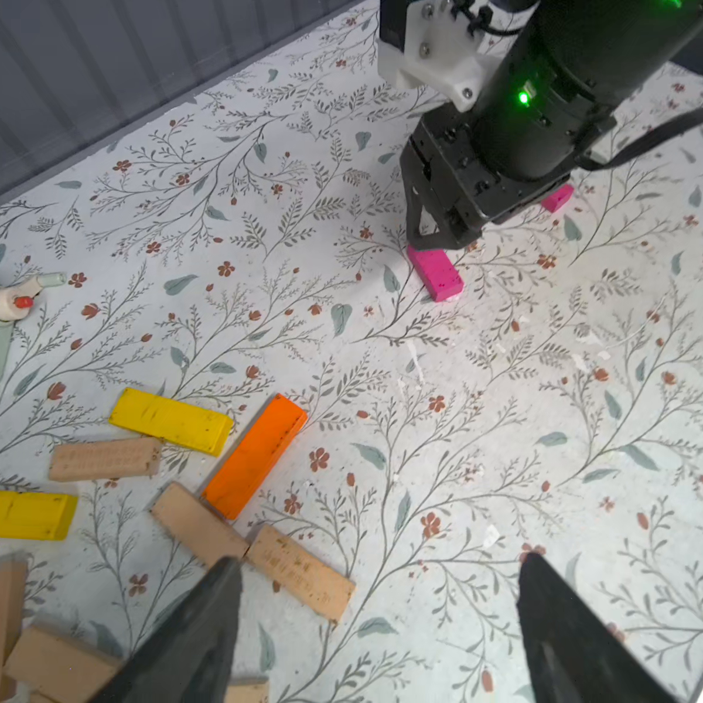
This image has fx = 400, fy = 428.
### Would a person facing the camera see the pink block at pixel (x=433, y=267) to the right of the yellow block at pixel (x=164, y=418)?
no

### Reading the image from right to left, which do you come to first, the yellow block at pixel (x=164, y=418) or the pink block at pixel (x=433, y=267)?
the pink block

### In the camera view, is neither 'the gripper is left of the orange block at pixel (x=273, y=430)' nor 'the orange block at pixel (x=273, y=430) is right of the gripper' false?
no

